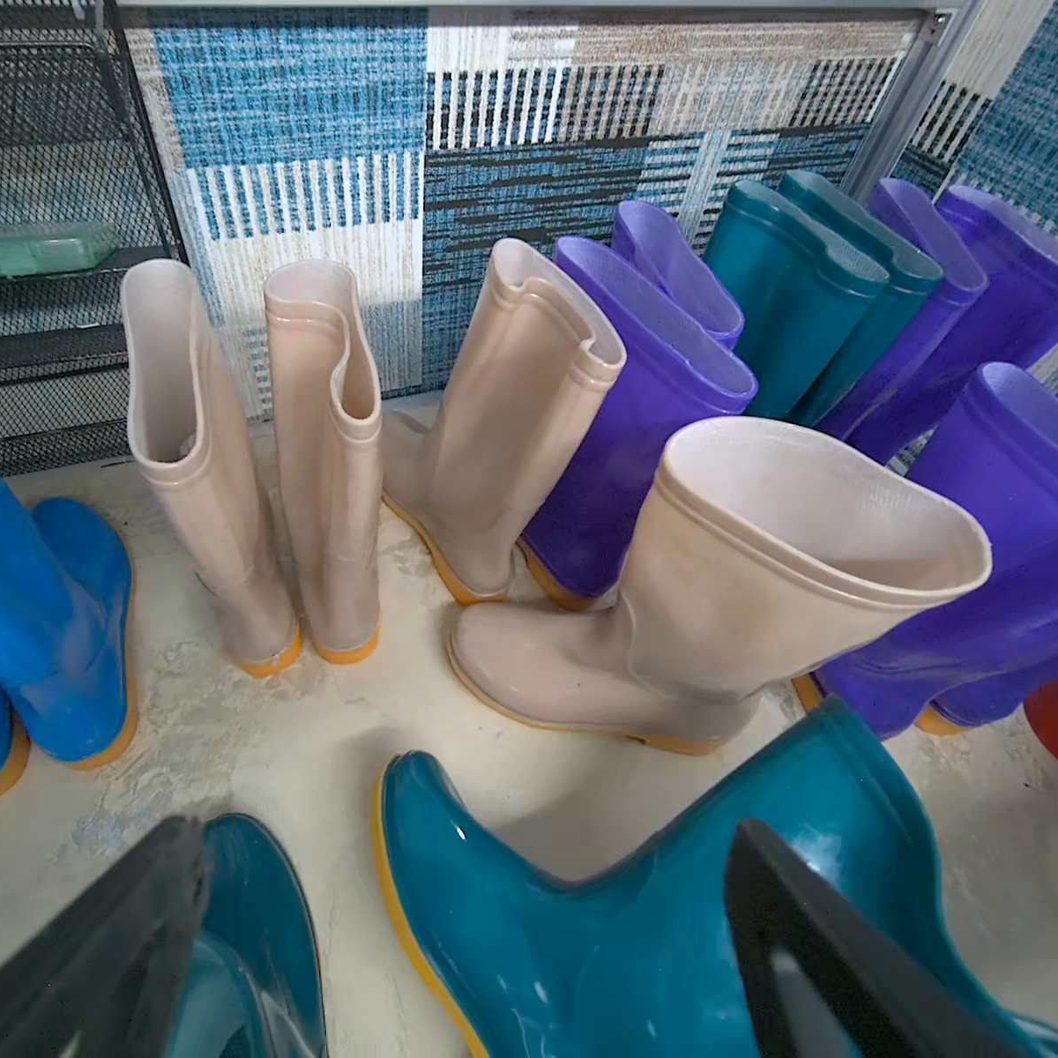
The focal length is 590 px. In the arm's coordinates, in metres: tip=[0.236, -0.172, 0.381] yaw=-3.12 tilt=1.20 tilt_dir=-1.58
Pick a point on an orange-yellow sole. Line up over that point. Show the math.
Orange-yellow sole: at (392, 901)
Spot straight below the gripper: (420, 1018)
Error right in the image: about -0.021 m
Error up in the image: about 0.050 m
Image right, in the arm's axes = (cos(yaw), sin(yaw)) = (cos(-3.12), sin(-3.12)) = (-1.000, -0.022)
Image up, in the arm's axes = (-sin(yaw), cos(yaw)) = (0.022, -1.000)
Move = error right * image right + error up * image up = -0.021 * (-1.000, -0.022) + 0.050 * (0.022, -1.000) = (0.022, -0.050) m
Target = tip + move = (0.236, -0.172) + (0.022, -0.050) = (0.258, -0.222) m
Length of the move = sqrt(0.022^2 + (-0.050)^2) = 0.055 m
Lined up to begin with (within 0.02 m)? 0.055 >= 0.02, so no
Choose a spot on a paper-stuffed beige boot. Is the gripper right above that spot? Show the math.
Paper-stuffed beige boot: at (469, 472)
Spot straight below the gripper: (420, 1018)
Error right in the image: about 0.020 m
Error up in the image: about 0.328 m
Image right, in the arm's axes = (cos(yaw), sin(yaw)) = (cos(-3.12), sin(-3.12)) = (-1.000, -0.022)
Image up, in the arm's axes = (-sin(yaw), cos(yaw)) = (0.022, -1.000)
Move = error right * image right + error up * image up = 0.020 * (-1.000, -0.022) + 0.328 * (0.022, -1.000) = (-0.013, -0.328) m
Target = tip + move = (0.236, -0.172) + (-0.013, -0.328) = (0.223, -0.500) m
Length of the move = sqrt((-0.013)^2 + (-0.328)^2) = 0.328 m
Lined up (within 0.02 m)? 0.328 >= 0.02, so no
